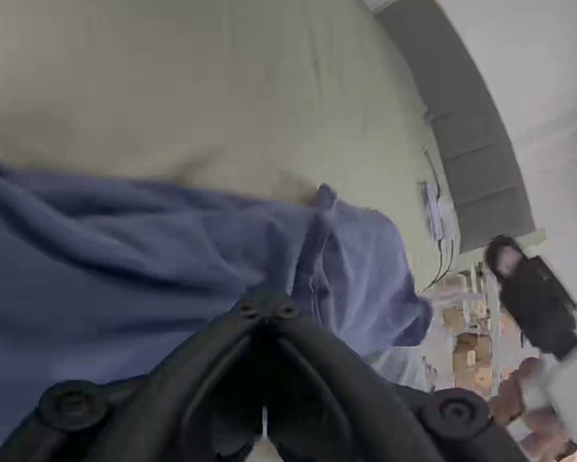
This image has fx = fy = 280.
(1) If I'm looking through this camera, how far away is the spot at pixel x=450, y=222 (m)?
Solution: I'd say 0.787 metres.
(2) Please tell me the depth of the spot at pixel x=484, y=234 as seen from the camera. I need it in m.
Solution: Looks like 0.812 metres.
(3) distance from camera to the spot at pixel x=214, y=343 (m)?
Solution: Estimated at 0.078 metres.
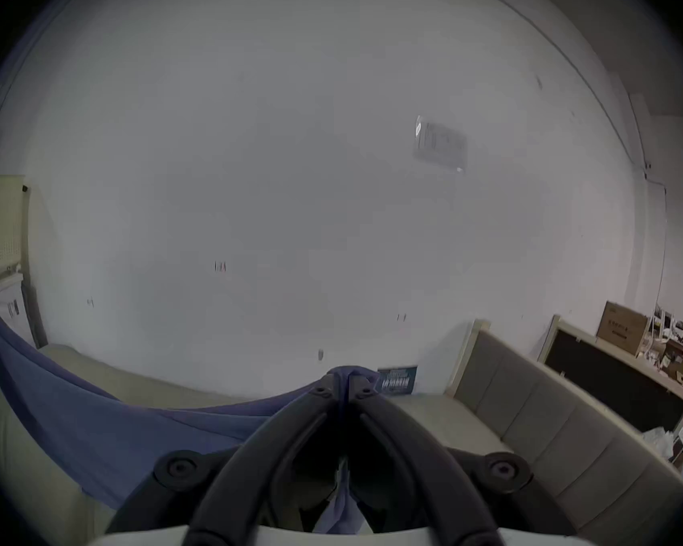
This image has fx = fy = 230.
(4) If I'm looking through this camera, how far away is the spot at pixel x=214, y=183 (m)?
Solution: I'd say 0.572 metres.
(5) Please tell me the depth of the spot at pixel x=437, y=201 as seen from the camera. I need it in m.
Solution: Looks like 0.705 metres.
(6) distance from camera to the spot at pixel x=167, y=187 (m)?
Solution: Estimated at 0.540 metres.
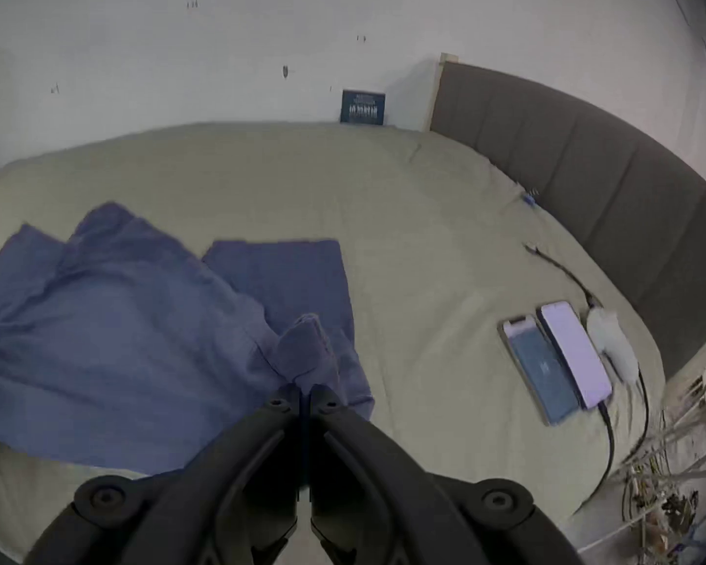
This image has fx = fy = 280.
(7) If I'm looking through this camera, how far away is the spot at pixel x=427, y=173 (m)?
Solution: I'd say 0.586 metres.
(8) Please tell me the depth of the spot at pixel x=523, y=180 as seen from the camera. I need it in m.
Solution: Looks like 0.590 metres.
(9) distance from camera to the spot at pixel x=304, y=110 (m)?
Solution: Estimated at 0.908 metres.
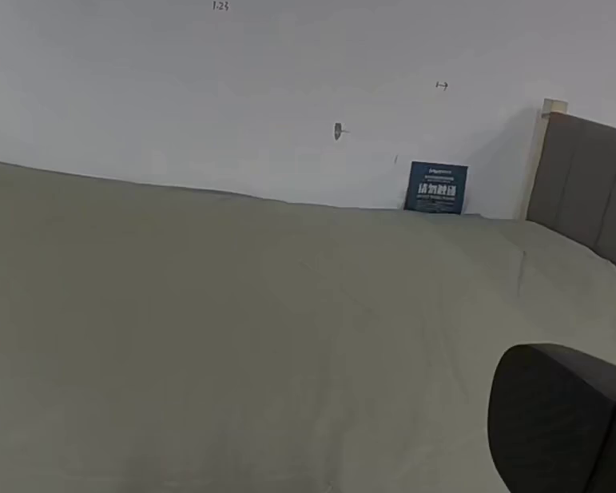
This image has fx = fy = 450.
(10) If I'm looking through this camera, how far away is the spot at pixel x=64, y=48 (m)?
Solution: I'd say 0.964 metres.
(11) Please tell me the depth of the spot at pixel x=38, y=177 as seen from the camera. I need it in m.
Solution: Looks like 0.962 metres.
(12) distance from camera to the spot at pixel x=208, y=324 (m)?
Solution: Estimated at 0.601 metres.
